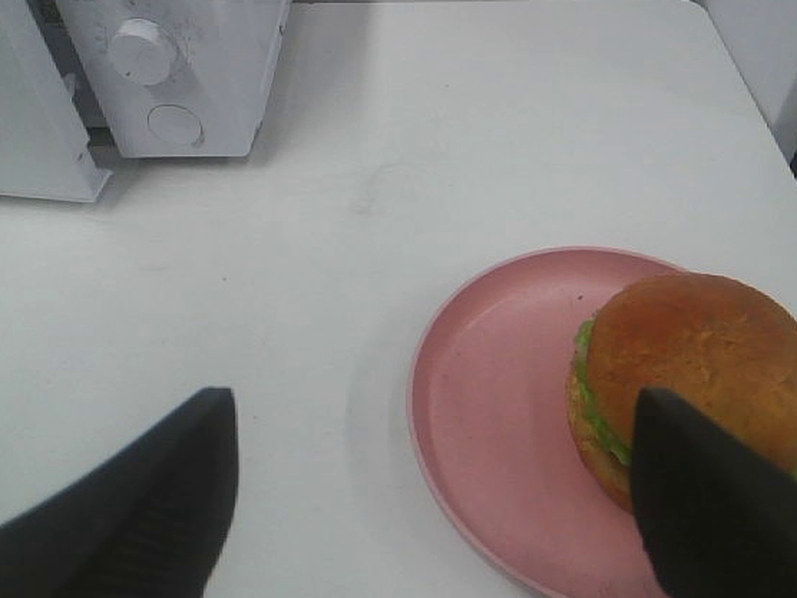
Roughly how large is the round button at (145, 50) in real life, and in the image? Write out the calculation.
True size ~ 3.9 cm
Opposite edges: (126, 78), (161, 28)
Apparent size = sqrt((161 - 126)**2 + (78 - 28)**2) = 61 px
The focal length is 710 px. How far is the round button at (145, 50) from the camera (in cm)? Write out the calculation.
Distance = focal length * true size / apparent size = 710 * 3.9 / 61 = 45.4 cm
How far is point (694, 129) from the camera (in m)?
0.568
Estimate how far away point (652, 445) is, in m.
0.112
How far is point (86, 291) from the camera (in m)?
0.458
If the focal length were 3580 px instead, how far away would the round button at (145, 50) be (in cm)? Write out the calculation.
Distance = focal length * true size / apparent size = 3580 * 3.9 / 61 = 228.9 cm
